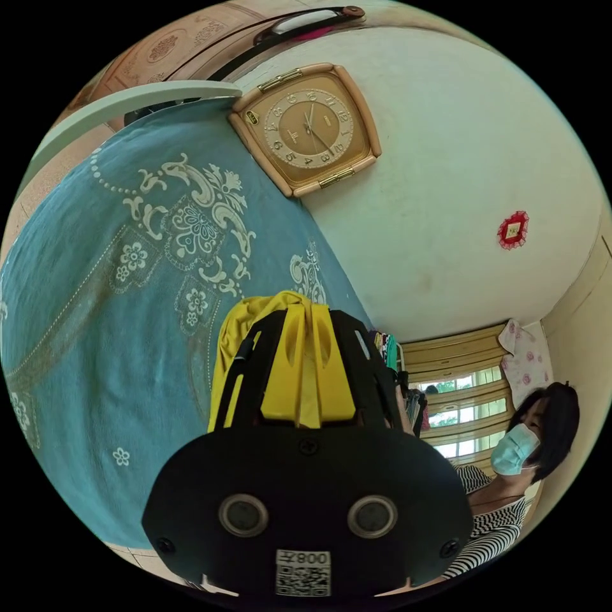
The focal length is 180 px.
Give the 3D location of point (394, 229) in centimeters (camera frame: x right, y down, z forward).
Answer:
(47.7, -44.1, 85.2)

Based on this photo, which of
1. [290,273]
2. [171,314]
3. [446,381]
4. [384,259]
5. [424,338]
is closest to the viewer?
[171,314]

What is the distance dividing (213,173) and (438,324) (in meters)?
2.317

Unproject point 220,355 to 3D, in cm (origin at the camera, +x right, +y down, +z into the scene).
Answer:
(-15.3, 7.8, 28.8)

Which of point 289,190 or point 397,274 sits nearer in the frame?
point 289,190

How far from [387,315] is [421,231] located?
990mm

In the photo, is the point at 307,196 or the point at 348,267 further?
the point at 348,267

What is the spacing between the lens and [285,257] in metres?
0.561

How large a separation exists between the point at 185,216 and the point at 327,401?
1.233ft

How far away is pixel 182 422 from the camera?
0.202 m

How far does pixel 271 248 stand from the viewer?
1.642 feet

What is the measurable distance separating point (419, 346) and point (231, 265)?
2.505 metres

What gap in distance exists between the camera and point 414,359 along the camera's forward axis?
207.5 centimetres

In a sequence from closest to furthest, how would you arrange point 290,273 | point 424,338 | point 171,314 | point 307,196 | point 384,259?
point 171,314
point 290,273
point 307,196
point 384,259
point 424,338

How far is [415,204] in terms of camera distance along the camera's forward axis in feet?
2.291

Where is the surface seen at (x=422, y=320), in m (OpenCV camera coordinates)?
(1.257, 0.110, 1.725)

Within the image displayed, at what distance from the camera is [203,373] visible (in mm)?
261

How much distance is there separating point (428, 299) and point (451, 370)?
3.902ft

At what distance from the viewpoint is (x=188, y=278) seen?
0.877 feet

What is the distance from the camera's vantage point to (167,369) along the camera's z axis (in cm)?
21.0

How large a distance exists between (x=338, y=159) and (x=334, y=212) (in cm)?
29.8

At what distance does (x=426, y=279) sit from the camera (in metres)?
1.159

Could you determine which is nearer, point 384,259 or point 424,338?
point 384,259
